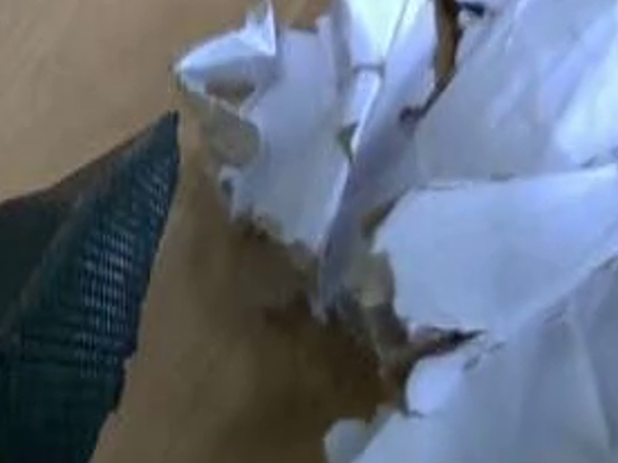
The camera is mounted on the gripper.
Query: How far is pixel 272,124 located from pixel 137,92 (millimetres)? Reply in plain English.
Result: A string stretched from pixel 272,124 to pixel 137,92 would measure 48mm.
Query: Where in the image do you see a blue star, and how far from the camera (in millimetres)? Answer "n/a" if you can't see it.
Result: n/a
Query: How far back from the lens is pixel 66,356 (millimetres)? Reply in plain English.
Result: Measured from the camera, pixel 66,356 is 91mm away.
